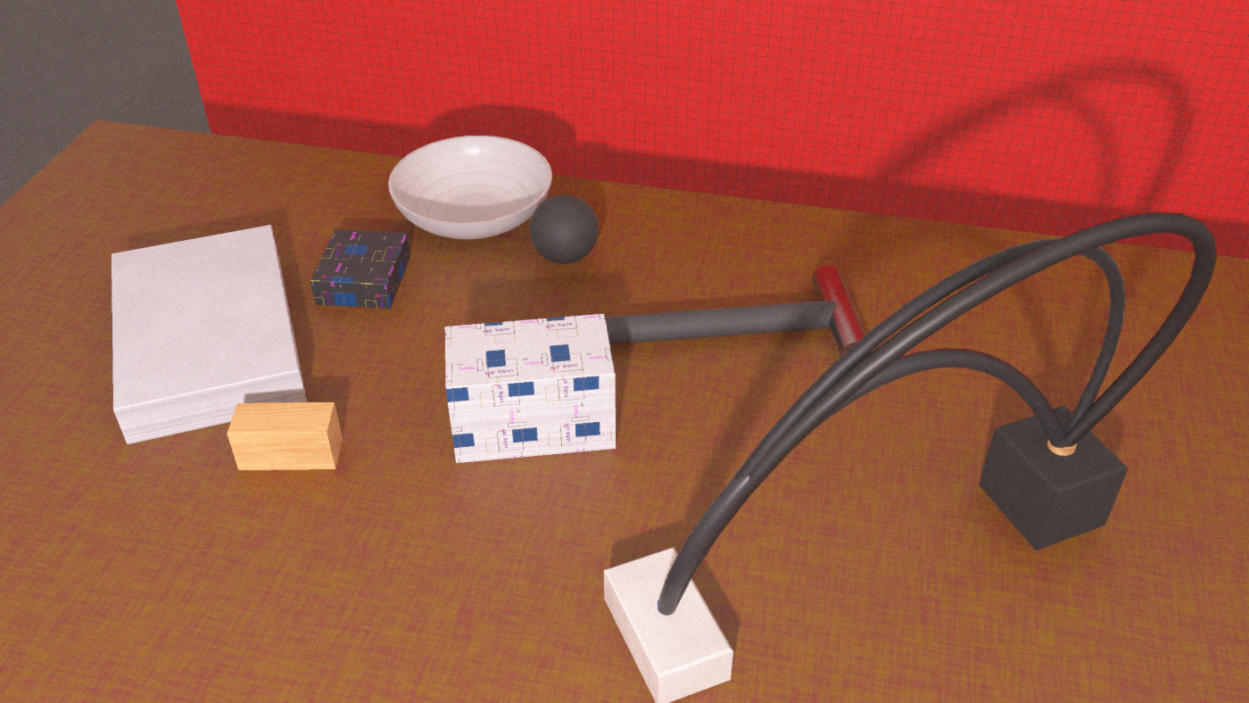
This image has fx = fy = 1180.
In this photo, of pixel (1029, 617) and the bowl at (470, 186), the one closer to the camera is pixel (1029, 617).
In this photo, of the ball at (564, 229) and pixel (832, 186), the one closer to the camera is the ball at (564, 229).
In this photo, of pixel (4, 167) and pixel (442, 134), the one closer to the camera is pixel (442, 134).
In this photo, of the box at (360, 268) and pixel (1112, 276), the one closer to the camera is pixel (1112, 276).
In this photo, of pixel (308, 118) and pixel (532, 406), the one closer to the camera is pixel (532, 406).
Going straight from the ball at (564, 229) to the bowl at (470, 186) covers 18.7cm.
